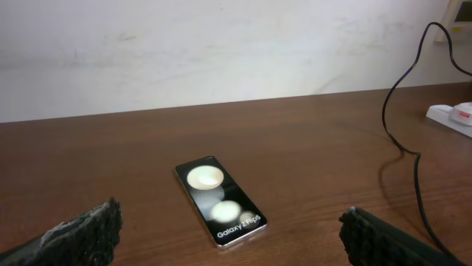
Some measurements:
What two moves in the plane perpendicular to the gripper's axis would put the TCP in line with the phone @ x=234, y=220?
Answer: Left by 0.1 in, down by 6.2 in
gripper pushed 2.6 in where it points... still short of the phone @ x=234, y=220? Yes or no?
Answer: Yes
